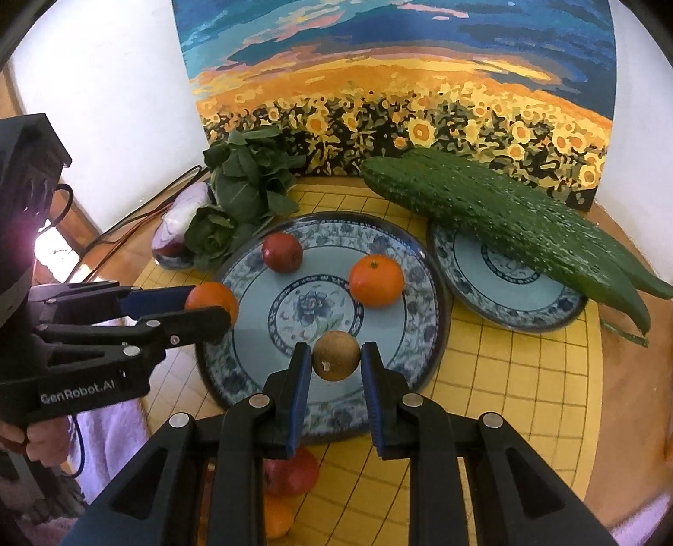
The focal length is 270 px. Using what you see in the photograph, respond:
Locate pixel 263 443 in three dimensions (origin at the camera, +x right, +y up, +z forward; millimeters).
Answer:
(-21, -49, 63)

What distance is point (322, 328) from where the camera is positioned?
173mm

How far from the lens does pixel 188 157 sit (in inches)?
14.87

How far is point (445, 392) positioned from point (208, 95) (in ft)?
1.27

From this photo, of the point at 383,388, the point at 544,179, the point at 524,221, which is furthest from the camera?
the point at 544,179

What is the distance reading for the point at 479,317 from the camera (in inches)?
6.31

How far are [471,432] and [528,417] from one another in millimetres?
98

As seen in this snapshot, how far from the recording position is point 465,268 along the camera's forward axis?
18.0cm

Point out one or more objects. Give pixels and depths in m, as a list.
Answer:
- brown fruit [337, 356]: 0.116 m

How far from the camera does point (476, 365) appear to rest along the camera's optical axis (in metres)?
0.14

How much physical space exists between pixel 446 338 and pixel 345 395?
0.216ft

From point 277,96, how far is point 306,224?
6.24 inches

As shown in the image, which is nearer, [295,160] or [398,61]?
[398,61]

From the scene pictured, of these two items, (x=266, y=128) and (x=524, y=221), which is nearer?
(x=524, y=221)

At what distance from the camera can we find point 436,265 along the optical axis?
0.17 meters

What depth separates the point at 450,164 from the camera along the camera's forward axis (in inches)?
7.40

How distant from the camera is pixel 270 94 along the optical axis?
23.9 centimetres

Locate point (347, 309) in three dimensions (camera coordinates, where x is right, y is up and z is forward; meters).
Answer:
(0.007, -0.025, 0.179)
